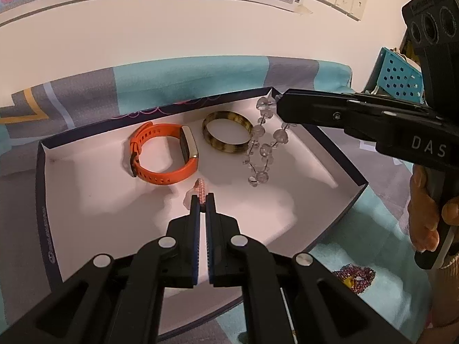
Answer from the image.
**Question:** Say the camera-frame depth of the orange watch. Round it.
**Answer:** About 21 centimetres.

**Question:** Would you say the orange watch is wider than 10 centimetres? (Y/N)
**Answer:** N

